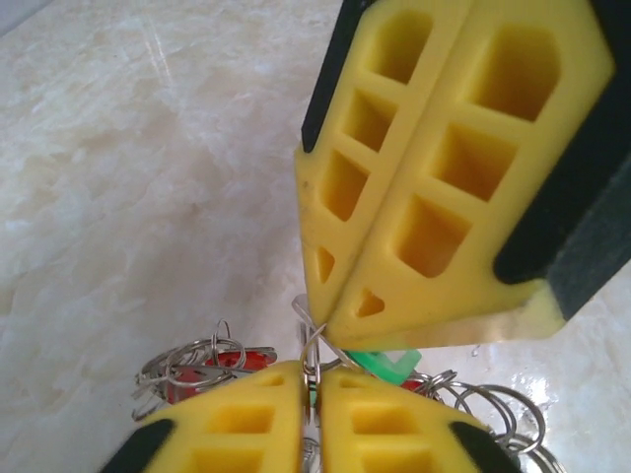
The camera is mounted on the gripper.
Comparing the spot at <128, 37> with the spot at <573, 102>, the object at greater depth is the spot at <128, 37>.
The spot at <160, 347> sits 245 millimetres from the camera.
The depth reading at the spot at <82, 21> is 476 millimetres.
